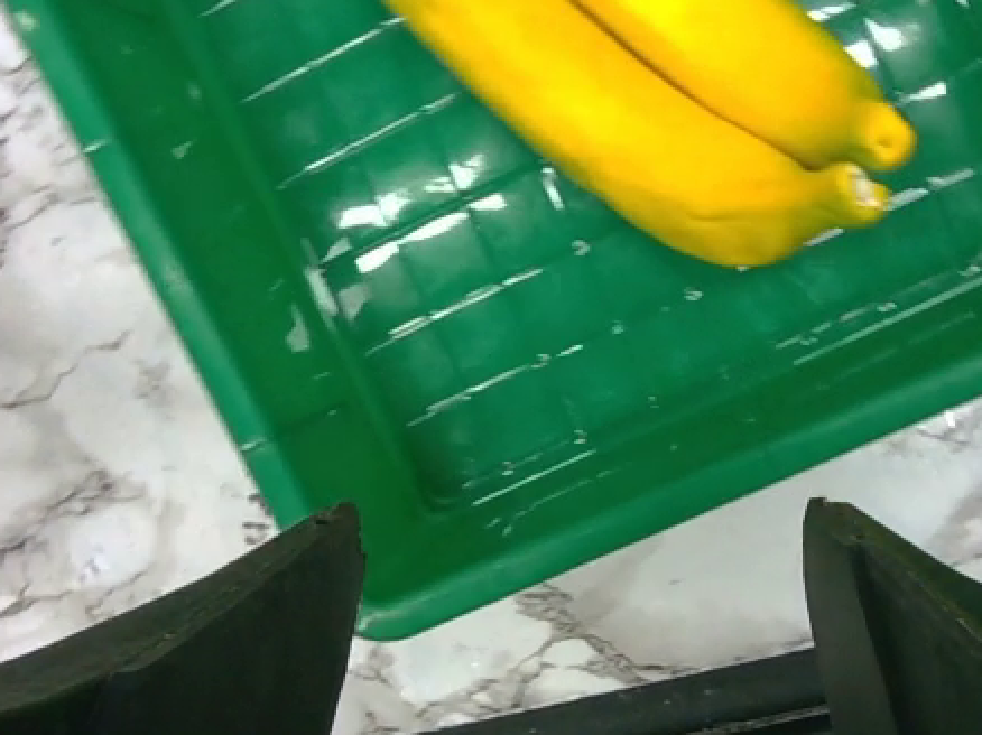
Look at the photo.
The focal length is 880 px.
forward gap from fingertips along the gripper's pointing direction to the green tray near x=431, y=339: 11.6 cm
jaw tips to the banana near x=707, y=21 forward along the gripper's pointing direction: 13.6 cm
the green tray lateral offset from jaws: left: 5.3 cm
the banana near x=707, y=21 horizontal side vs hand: right
